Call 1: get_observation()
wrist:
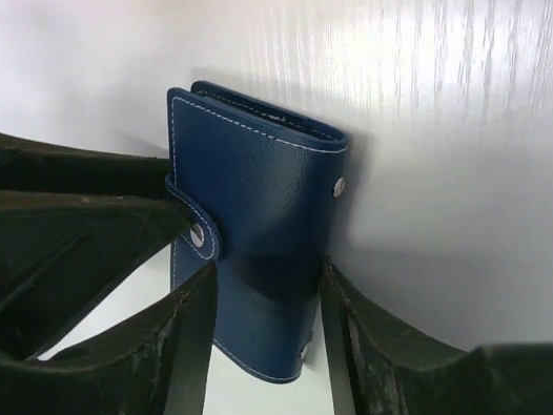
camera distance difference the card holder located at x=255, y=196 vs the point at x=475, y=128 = 0.037 meters
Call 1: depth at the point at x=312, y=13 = 0.124 meters
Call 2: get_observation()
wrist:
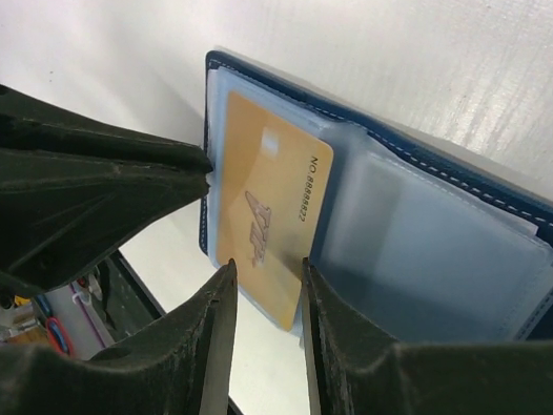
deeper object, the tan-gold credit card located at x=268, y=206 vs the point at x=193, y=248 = the point at x=193, y=248
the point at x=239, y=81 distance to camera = 0.151 meters
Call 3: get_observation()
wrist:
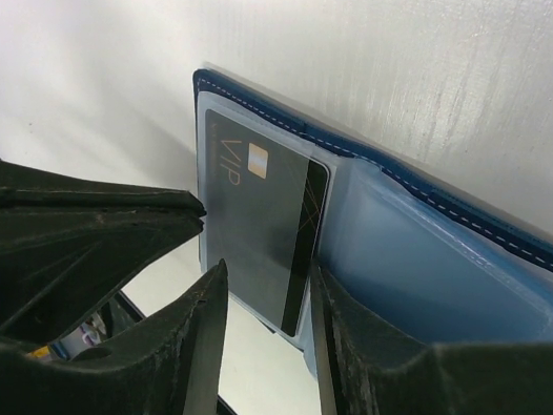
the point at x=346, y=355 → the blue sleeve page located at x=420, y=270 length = 0.046 meters
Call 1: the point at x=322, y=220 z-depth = 0.134 meters
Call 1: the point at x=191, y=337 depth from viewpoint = 0.107 meters
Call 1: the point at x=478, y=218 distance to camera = 0.108 meters
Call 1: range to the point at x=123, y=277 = 0.161 meters
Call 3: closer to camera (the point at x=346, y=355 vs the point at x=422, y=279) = the point at x=346, y=355
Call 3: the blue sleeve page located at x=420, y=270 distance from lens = 0.111 meters
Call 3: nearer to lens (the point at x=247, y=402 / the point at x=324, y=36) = the point at x=324, y=36
